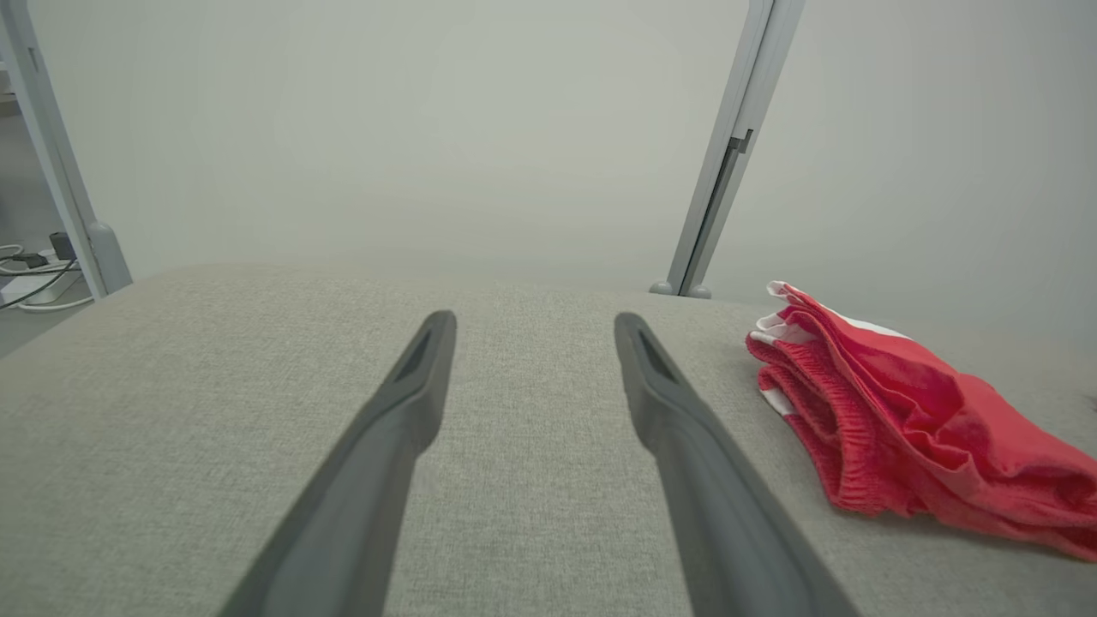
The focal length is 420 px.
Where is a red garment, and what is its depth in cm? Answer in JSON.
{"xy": [920, 442], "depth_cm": 19.5}
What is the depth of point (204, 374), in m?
0.257
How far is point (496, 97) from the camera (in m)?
0.594
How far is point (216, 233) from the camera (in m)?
0.693
